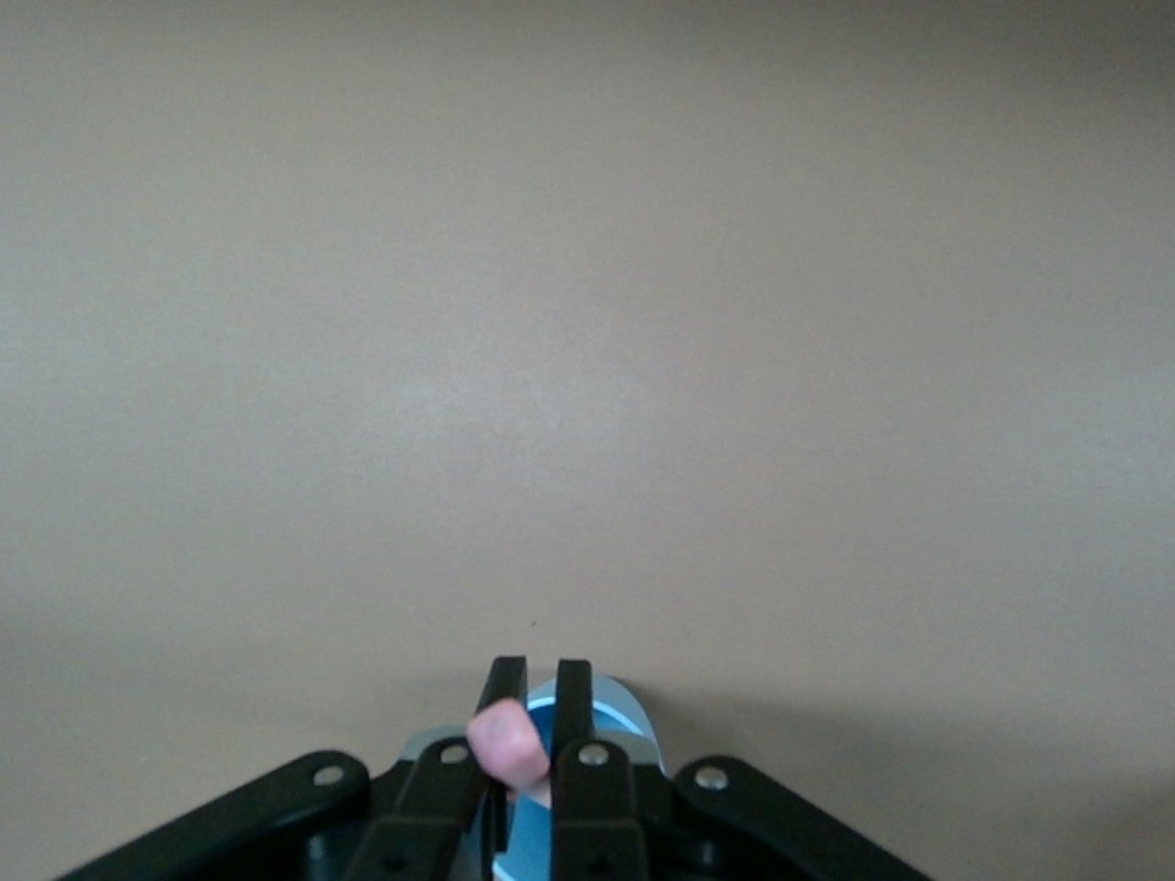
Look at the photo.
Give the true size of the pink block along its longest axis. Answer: About 1.8 cm, I think.
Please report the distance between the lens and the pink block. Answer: 12.1 cm or so.
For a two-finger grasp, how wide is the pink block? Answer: Looks like 1.1 cm.
